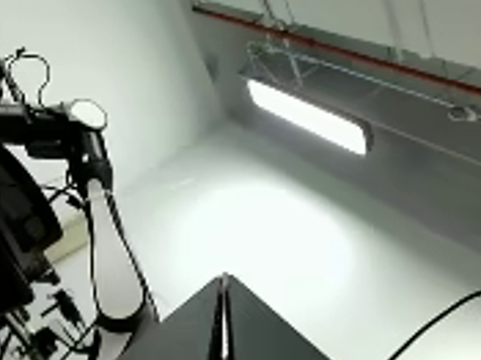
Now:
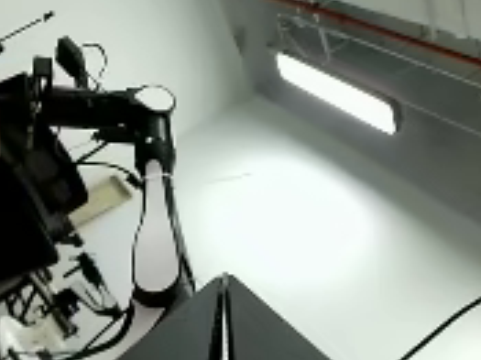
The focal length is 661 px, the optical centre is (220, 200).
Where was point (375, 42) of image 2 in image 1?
[343, 66]
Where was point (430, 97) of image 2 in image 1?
[400, 117]
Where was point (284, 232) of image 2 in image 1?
[263, 257]
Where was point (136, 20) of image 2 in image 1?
[107, 53]
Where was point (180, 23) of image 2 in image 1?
[151, 54]
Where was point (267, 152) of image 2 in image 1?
[243, 178]
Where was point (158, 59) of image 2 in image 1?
[130, 90]
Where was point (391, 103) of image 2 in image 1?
[361, 124]
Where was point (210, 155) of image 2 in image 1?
[186, 183]
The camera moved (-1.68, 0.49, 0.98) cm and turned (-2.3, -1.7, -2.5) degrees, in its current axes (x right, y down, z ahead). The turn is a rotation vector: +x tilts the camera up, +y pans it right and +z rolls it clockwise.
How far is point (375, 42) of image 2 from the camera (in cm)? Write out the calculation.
In image 1: (343, 66)
Lens distortion: small
Without the rotation = (343, 66) rotated by (2.3, 1.7, 2.5) degrees = (371, 43)
Parallax in x = 371 − 375 = -4 px, too small to triangulate
Depth by eye ≈ 465.3 cm
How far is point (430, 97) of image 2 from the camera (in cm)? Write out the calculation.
In image 1: (400, 117)
Lens distortion: small
Without the rotation = (400, 117) rotated by (2.3, 1.7, 2.5) degrees = (426, 98)
Parallax in x = 426 − 430 = -4 px, too small to triangulate
Depth by eye ≈ 440.7 cm
